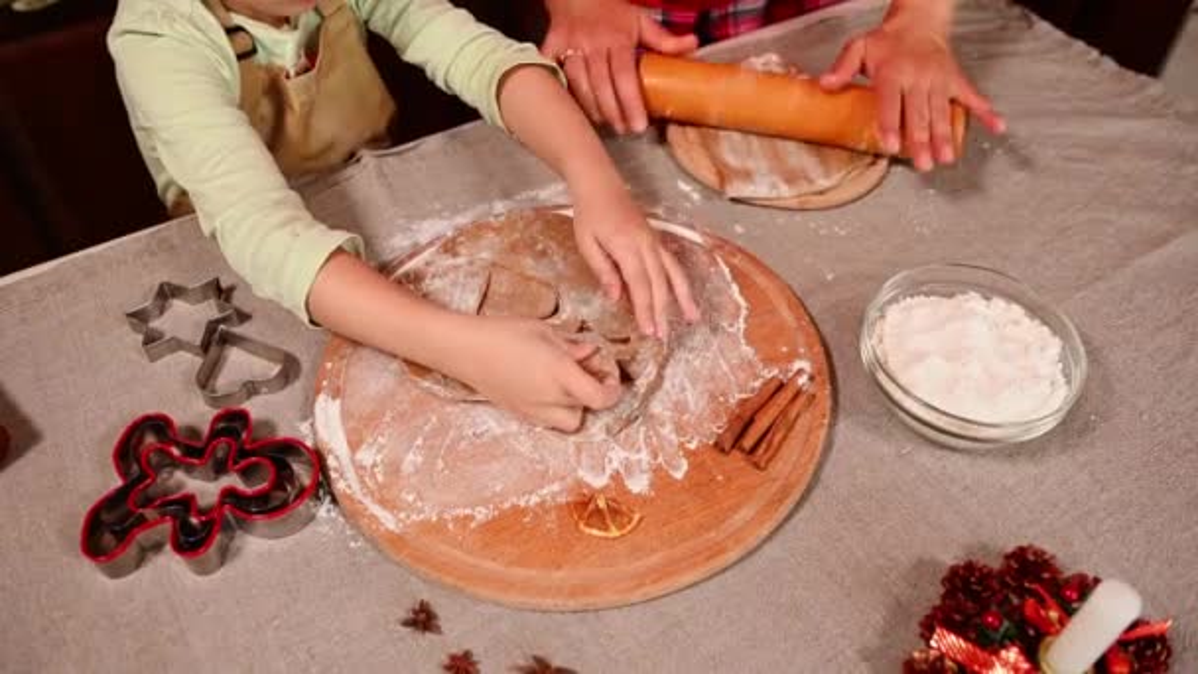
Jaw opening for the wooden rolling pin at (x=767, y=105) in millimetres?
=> 48
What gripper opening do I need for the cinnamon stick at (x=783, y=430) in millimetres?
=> 12
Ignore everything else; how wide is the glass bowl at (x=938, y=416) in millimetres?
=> 151
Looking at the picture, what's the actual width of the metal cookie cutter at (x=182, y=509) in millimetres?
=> 97
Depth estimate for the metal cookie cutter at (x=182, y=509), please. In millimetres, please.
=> 667
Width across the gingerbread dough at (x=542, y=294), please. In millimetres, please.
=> 182
